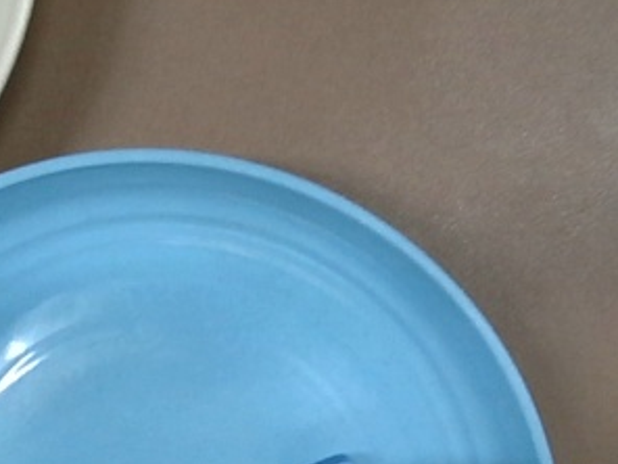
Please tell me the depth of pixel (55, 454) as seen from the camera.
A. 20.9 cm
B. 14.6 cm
A
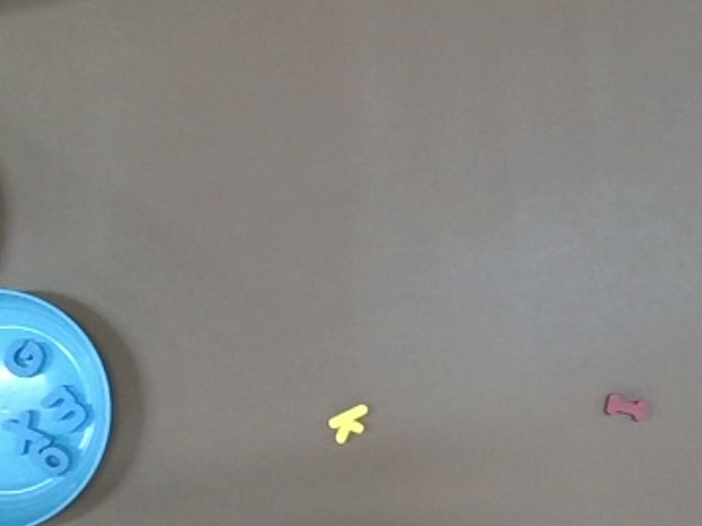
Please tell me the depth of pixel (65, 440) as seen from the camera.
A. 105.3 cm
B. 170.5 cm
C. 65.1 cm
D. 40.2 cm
C
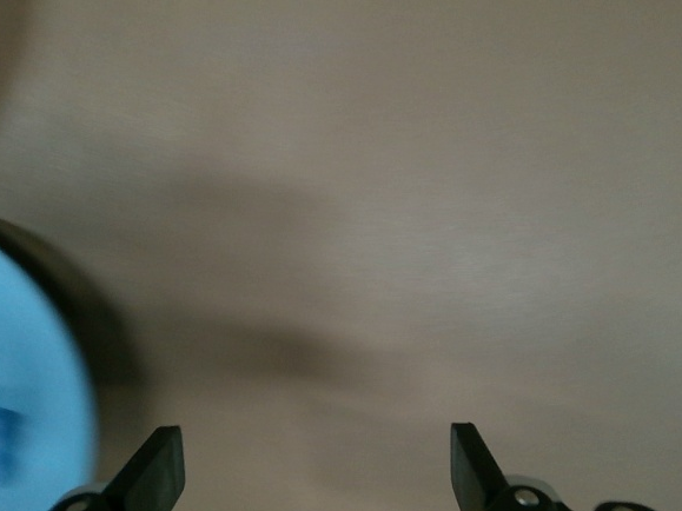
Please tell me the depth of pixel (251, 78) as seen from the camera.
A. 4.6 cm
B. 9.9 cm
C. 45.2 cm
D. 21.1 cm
D
